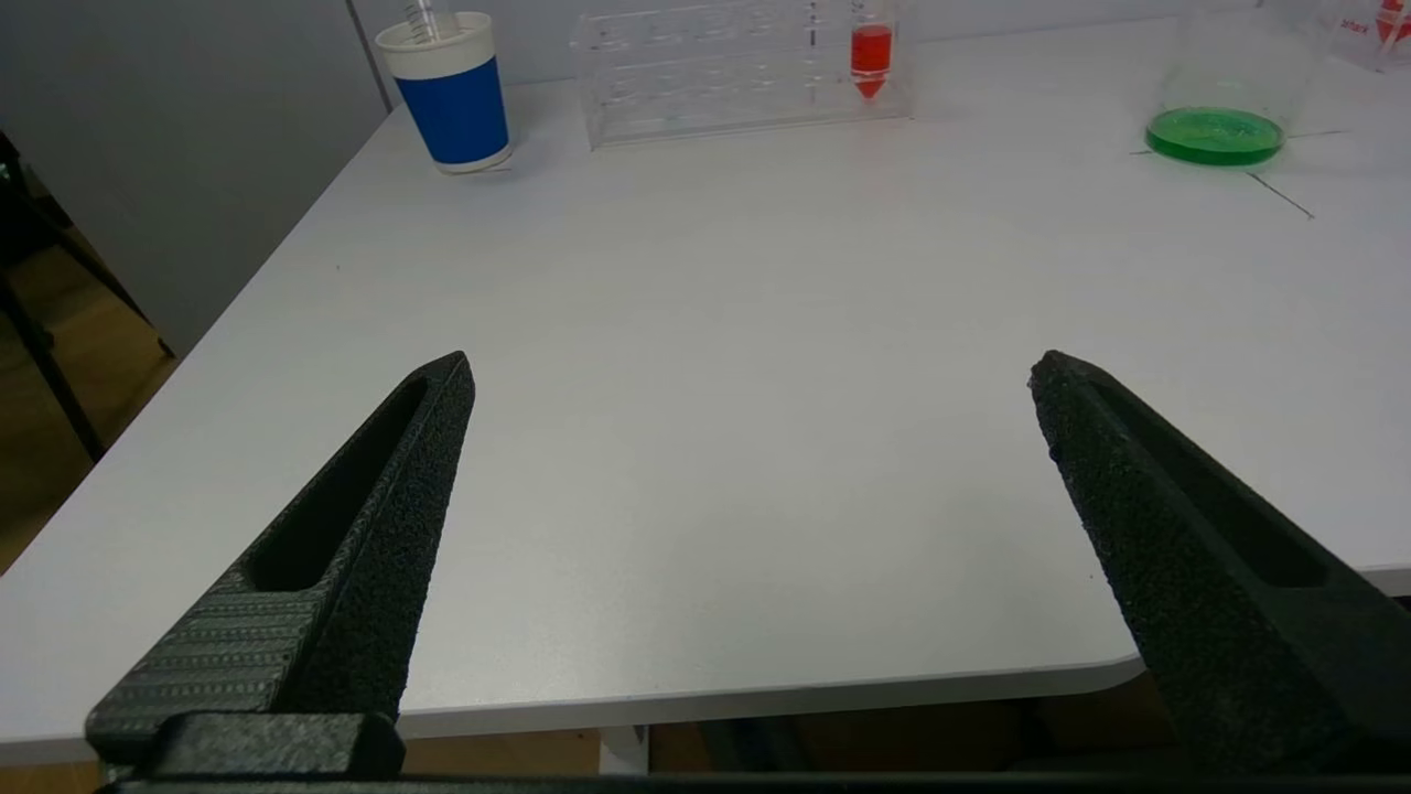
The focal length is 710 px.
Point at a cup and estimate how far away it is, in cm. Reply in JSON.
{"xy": [443, 70], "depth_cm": 47.2}
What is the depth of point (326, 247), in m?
0.467
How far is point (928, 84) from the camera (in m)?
0.562
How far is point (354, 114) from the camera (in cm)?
73.5
